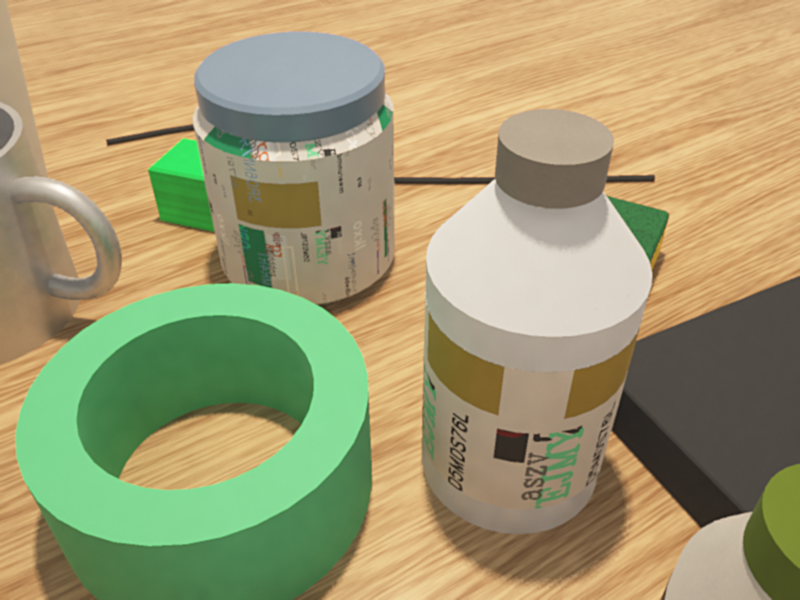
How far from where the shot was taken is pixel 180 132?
479mm

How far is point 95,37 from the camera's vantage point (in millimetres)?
598

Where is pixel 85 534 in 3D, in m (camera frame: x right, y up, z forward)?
(-0.087, -0.065, 0.208)

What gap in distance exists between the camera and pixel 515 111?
50.1cm

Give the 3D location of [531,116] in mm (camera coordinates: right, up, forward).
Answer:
(36, 50, 206)

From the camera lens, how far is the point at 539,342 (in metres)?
0.202

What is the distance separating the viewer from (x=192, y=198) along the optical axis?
386 mm

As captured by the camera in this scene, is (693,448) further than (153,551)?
Yes

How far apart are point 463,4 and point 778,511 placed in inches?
23.09

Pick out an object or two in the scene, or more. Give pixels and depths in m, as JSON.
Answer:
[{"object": "mug", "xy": [43, 247], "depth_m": 0.320}, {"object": "bottle", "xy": [529, 329], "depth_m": 0.200}]

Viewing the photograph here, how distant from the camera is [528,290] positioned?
0.656 feet

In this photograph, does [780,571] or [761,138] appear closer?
[780,571]

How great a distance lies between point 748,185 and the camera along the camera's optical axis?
1.414 ft

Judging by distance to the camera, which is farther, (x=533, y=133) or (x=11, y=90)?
(x=11, y=90)

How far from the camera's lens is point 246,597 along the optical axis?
0.230 metres

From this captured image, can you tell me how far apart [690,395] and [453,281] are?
0.393ft

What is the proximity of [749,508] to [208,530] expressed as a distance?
16.7 cm

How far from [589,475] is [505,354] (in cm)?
7.3
